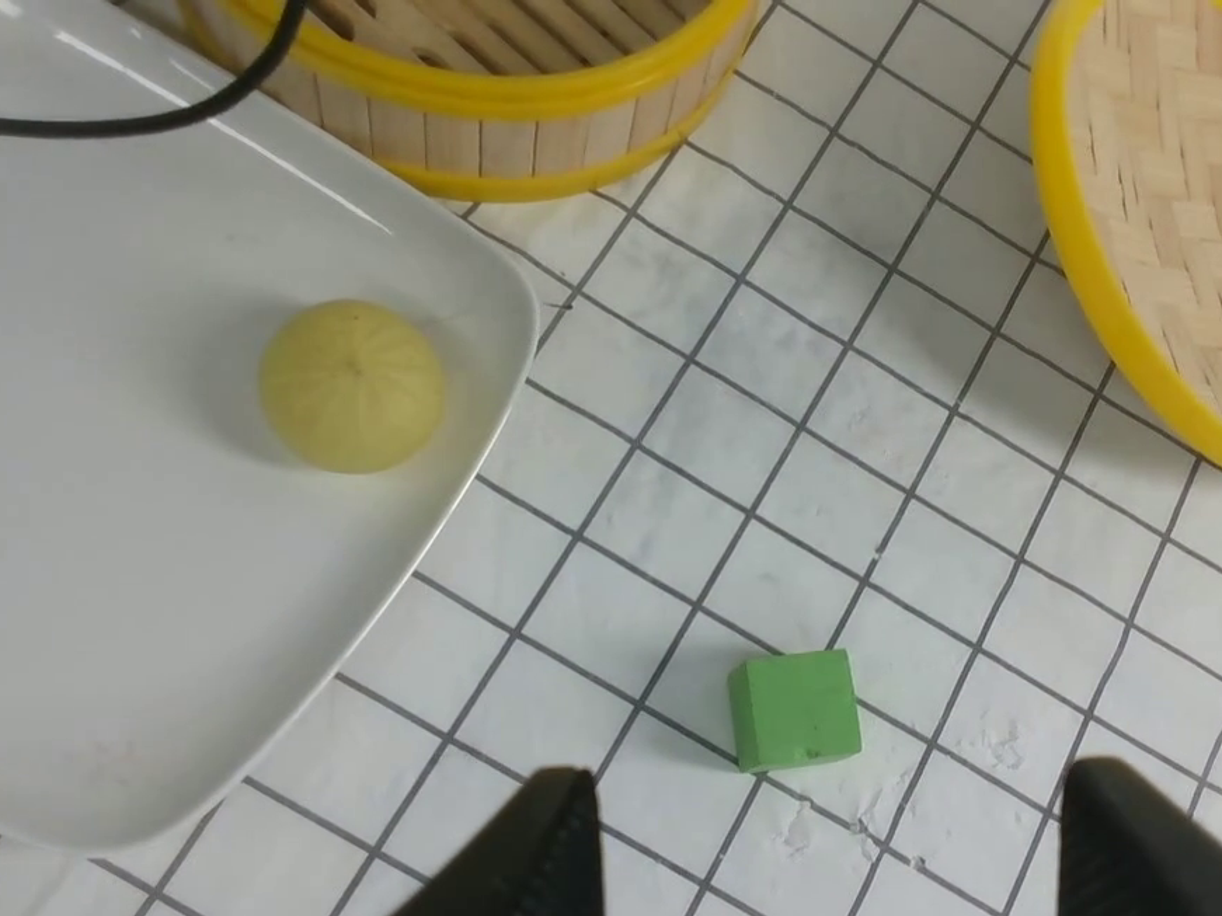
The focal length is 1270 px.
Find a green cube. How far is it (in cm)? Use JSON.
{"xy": [796, 709], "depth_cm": 40.5}
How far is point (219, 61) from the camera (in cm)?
45.3
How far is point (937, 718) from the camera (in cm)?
45.4
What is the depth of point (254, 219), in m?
0.44
